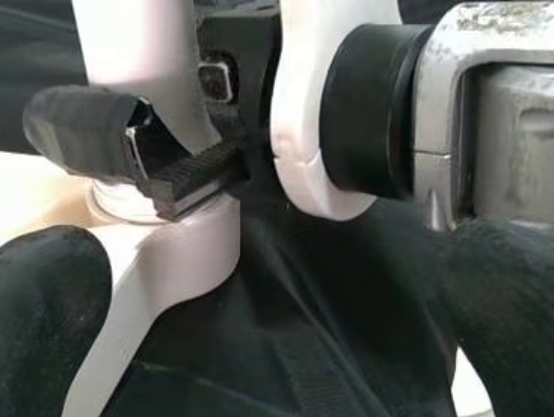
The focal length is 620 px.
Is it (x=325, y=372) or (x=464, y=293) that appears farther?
(x=325, y=372)

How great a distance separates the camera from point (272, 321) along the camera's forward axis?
0.235 metres

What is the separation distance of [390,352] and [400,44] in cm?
11.8

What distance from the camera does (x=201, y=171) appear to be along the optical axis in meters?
0.177

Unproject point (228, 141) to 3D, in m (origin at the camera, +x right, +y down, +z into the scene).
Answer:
(-0.015, -0.020, 0.187)

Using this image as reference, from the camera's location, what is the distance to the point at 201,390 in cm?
21.3

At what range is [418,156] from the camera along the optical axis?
0.149 metres

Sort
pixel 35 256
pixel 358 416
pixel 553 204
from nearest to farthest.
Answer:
pixel 35 256, pixel 553 204, pixel 358 416

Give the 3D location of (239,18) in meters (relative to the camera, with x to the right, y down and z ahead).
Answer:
(-0.011, -0.053, 0.173)

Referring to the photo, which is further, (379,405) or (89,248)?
(379,405)

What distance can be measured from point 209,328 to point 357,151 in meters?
0.108

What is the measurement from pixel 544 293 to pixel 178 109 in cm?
14.1

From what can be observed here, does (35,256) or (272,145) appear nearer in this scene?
(35,256)

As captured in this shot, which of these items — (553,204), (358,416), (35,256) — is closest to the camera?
(35,256)

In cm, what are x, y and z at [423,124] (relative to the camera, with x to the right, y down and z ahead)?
(3.3, -1.9, 14.5)

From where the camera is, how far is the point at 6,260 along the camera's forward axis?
7.6 cm

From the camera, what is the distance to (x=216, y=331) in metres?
0.231

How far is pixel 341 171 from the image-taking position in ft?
0.527

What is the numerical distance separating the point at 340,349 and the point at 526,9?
0.130m

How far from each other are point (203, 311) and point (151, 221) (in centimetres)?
5.6

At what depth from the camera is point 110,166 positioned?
0.574 ft

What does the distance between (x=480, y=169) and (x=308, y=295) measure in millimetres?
113

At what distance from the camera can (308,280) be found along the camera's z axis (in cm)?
25.0
